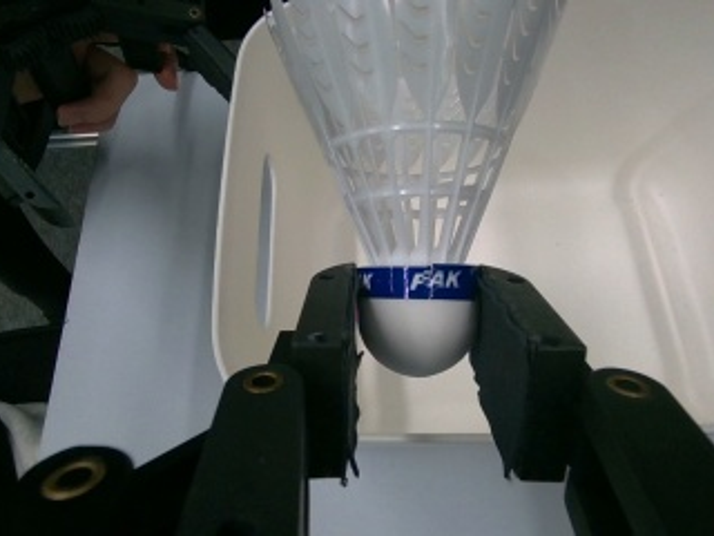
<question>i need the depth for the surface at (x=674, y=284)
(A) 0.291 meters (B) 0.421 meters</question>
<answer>A</answer>
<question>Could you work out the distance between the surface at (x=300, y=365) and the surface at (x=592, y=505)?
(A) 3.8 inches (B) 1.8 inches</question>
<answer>B</answer>
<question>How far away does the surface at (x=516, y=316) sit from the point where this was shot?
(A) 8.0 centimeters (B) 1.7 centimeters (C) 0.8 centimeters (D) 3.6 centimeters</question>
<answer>A</answer>
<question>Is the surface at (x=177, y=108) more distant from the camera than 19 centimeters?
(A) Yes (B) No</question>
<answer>A</answer>
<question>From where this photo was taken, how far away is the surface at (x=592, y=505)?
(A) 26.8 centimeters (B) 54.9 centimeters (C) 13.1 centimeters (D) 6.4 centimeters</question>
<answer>D</answer>
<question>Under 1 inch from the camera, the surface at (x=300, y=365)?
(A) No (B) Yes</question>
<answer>A</answer>
